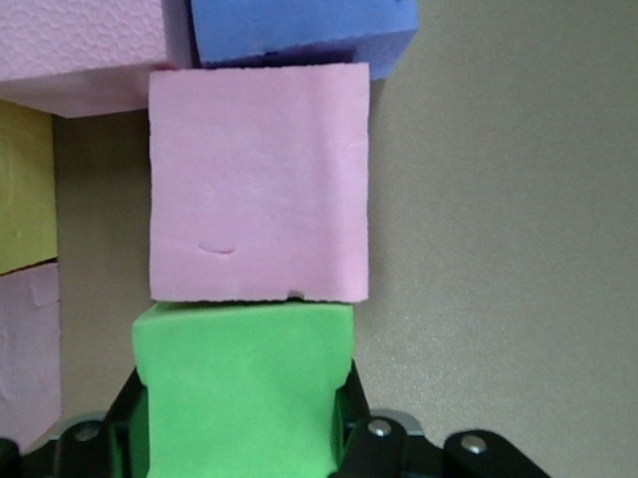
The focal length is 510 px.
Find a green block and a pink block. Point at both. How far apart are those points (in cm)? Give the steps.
Green block: pixel (243, 379), depth ≈ 13.6 cm
Pink block: pixel (260, 148), depth ≈ 13.8 cm
Gap across the image ≈ 6.2 cm
Depth gap = 13.8 - 13.6 = 0.2 cm
Distance = √(gap across the image² + depth gap²) = √(6.2² + 0.2²) = 6.2 cm
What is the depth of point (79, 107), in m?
0.184
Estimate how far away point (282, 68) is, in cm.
13.8
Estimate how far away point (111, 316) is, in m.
0.202
